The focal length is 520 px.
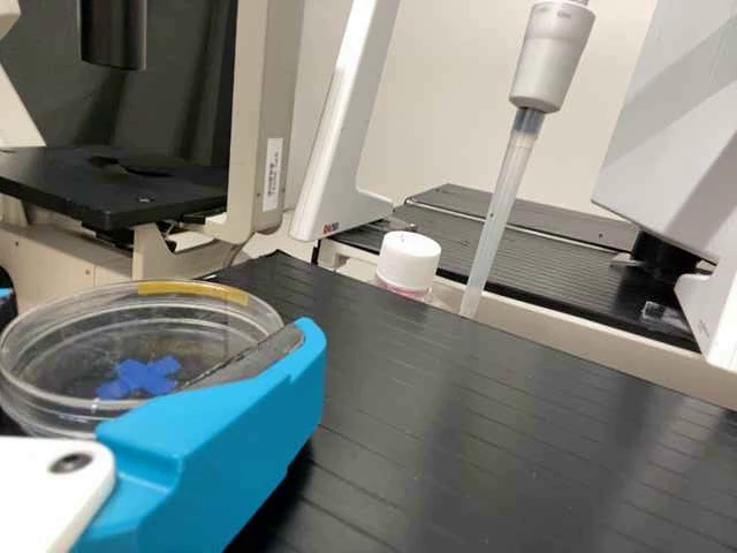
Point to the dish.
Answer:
[76,348]

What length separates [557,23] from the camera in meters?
0.289

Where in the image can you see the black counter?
(462, 425)

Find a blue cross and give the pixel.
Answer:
(139, 377)

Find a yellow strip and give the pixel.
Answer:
(195, 289)

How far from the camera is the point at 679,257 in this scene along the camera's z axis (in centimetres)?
45.7

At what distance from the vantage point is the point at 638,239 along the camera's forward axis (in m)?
0.498

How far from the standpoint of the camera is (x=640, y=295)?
0.417 meters

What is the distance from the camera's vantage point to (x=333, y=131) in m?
0.380
